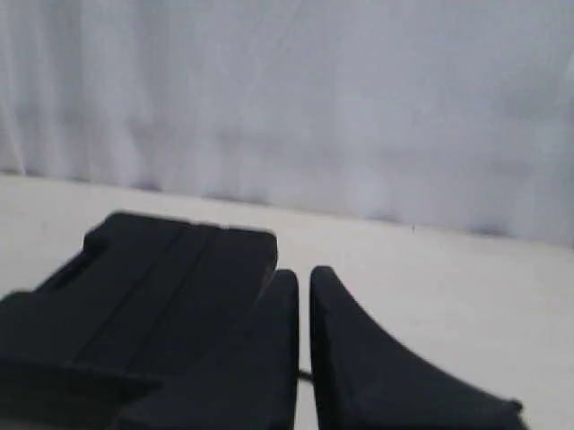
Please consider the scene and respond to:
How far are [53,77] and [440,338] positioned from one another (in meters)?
0.717

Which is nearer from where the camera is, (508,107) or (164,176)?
(508,107)

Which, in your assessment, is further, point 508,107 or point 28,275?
point 508,107

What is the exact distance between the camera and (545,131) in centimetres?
67.0

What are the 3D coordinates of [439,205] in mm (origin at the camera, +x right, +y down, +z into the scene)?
(254, 12, 734)

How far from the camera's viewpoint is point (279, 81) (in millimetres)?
704

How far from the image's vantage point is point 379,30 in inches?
25.79

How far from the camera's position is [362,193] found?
74.2 cm

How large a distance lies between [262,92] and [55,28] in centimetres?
35.4

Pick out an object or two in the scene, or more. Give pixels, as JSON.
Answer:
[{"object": "case", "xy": [153, 287]}]

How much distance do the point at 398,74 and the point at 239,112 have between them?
0.258 meters

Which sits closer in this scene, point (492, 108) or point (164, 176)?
point (492, 108)

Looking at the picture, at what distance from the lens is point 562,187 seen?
70.1 cm

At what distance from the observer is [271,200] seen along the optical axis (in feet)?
2.541

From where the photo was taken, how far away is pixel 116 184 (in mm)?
806

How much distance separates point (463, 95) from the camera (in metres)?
0.666

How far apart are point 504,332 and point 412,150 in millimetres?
309

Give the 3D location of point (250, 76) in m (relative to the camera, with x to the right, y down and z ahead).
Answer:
(-0.057, -0.196, 0.712)
